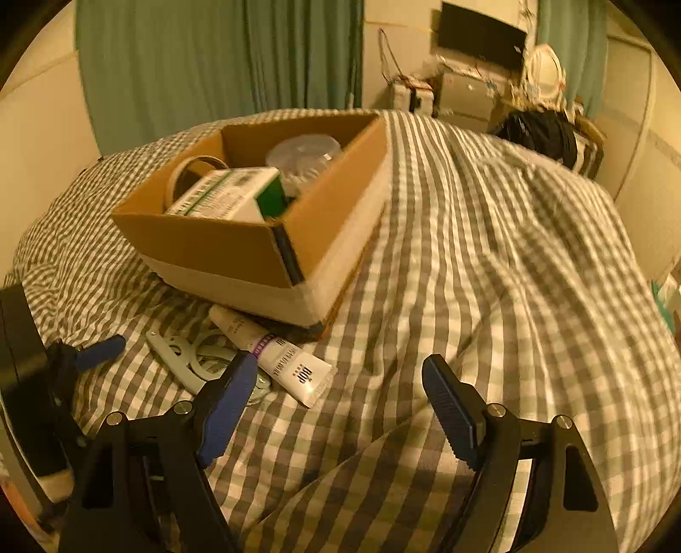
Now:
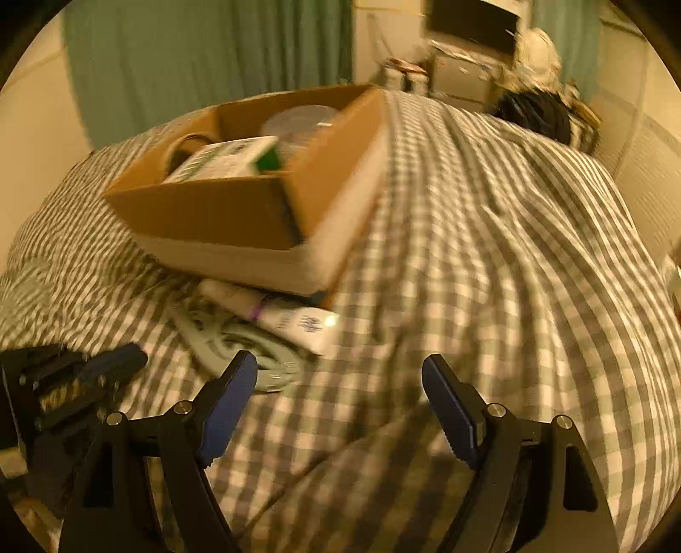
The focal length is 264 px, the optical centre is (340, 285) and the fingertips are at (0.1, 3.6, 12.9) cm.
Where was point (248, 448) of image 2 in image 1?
[246, 463]
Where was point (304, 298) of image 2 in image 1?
[302, 329]
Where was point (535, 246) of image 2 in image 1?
[530, 278]
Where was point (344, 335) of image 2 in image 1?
[339, 364]
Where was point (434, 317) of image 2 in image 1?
[425, 351]
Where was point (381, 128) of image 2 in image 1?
[385, 158]
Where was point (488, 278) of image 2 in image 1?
[480, 312]
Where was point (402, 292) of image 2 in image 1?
[396, 326]
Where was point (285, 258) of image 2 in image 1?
[286, 295]
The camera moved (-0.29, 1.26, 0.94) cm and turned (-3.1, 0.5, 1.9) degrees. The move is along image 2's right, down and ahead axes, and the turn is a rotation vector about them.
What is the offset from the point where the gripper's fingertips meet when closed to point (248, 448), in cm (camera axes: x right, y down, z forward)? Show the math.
In image 1: (246, 463)
Lens distortion: too large to triangulate
Depth by eye ~ 13.1 cm
Right of the camera ~ -5.6 cm
Down from the camera ~ 9.9 cm
From the fingertips = (right, down, depth) - fingertips = (-5.6, 9.9, 13.1) - (0.1, 3.6, 12.9) = (-5.7, 6.3, 0.2) cm
Between the fingers? no
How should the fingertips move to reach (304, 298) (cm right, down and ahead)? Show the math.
In image 1: (302, 329)
Lens distortion: small
With the camera's turn undone = (302, 329) rotated by (3.1, -0.5, -1.9) degrees = (301, 316)
Shift in y = 316 - 298 = 18 px
Pixels from centre = 316 - 285 = 31 px
Depth = (focal length * move down - pixels from centre * move ahead) / shift = (264 * 1.26 - 31 * 0.94) / 18 = (332.64 - 29.14) / 18 = 303.5 / 18 = 16.9 cm
Right of the camera = (x - centre x) * depth / focal length = (304 - 340) * 16.9 / 264 = -2.3 cm
Down from the camera = (y - centre y) * depth / focal length = (298 - 285) * 16.9 / 264 = 0.8 cm
From the fingertips = (right, down, depth) - fingertips = (-2.3, 0.8, 16.9) - (0.1, 3.6, 12.9) = (-2.4, -2.8, 4.0) cm
Between the fingers? no
